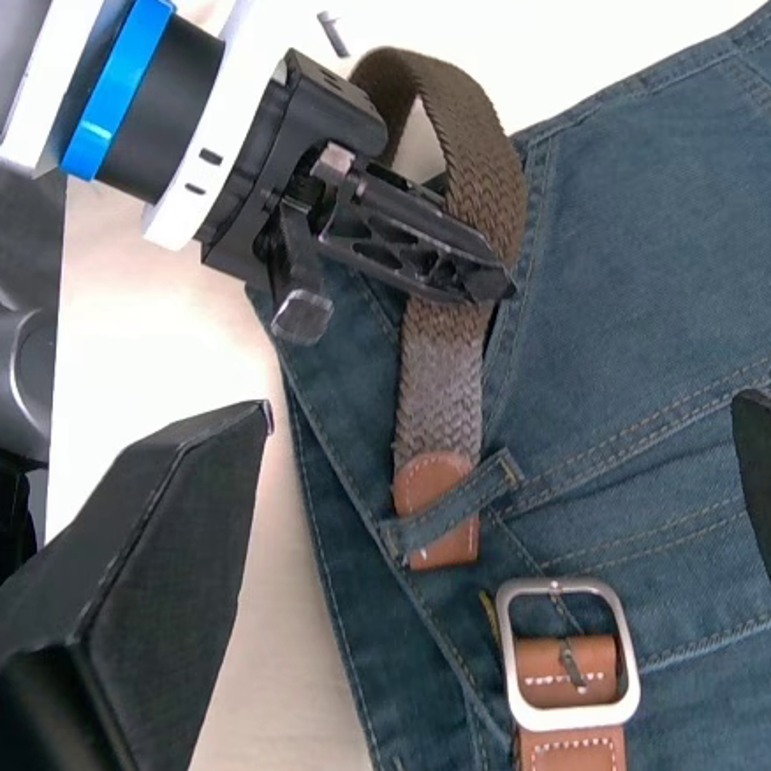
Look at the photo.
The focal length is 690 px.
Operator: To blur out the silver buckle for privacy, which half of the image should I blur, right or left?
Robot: Right.
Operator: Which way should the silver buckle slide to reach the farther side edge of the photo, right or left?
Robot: Left.
